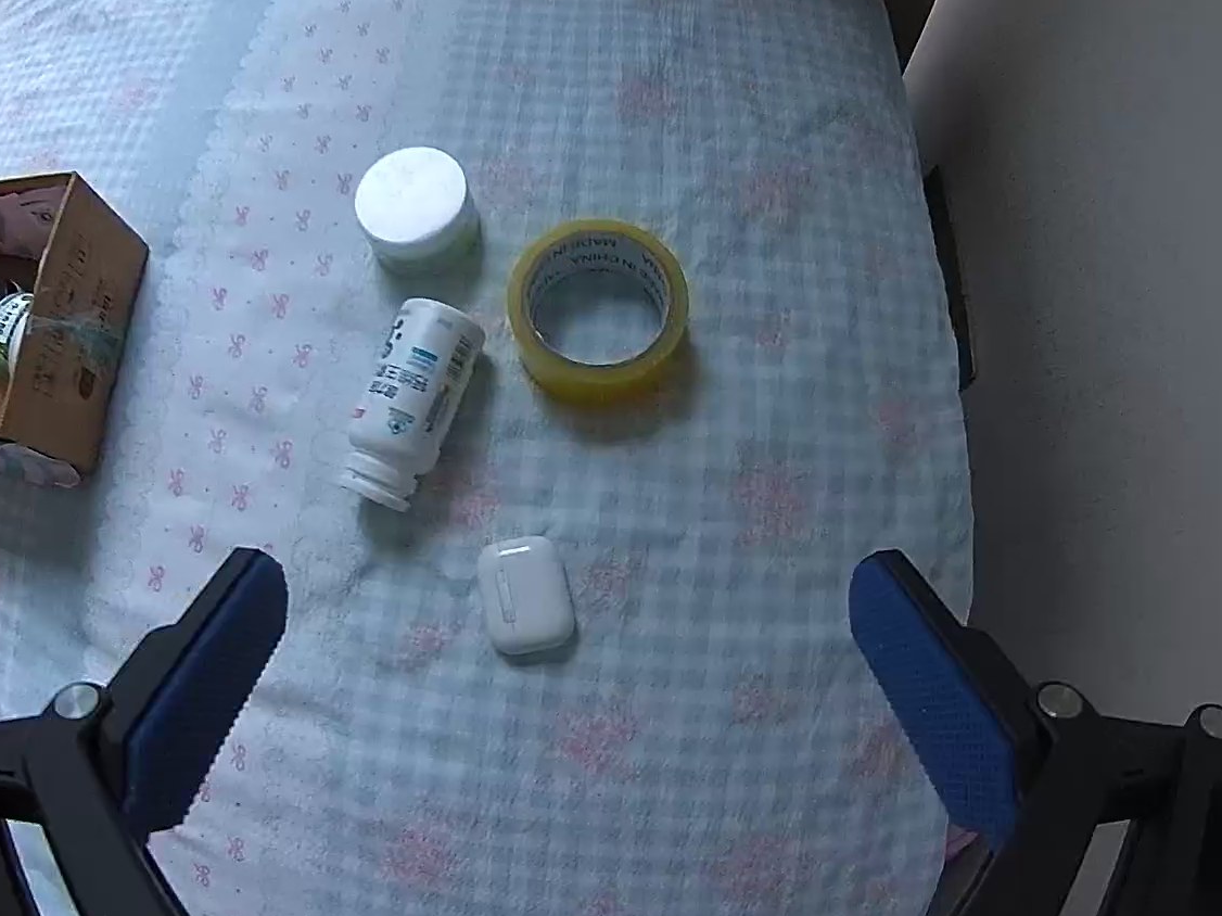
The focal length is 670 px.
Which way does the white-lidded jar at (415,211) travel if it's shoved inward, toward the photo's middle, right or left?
right
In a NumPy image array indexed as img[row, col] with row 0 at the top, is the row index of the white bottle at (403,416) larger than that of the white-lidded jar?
yes
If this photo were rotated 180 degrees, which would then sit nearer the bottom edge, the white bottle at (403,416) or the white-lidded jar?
the white-lidded jar
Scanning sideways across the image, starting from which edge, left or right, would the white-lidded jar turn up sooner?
left
